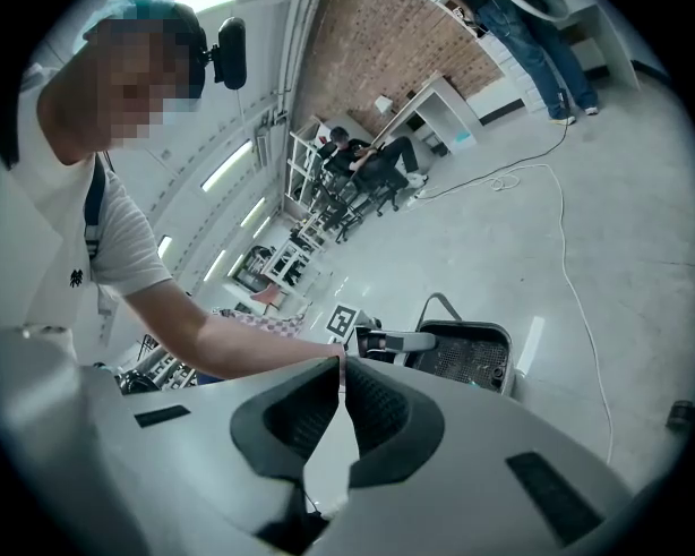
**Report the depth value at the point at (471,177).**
The point at (471,177) is at a depth of 0.98 m.

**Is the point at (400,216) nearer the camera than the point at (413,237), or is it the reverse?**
Comparing the point at (400,216) with the point at (413,237), the nearer to the camera is the point at (413,237).

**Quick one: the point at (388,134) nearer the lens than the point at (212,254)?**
Yep

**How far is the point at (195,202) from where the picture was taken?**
The distance from the camera to the point at (195,202) is 2.49 m.

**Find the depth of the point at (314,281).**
The depth at the point at (314,281) is 2.89 m.

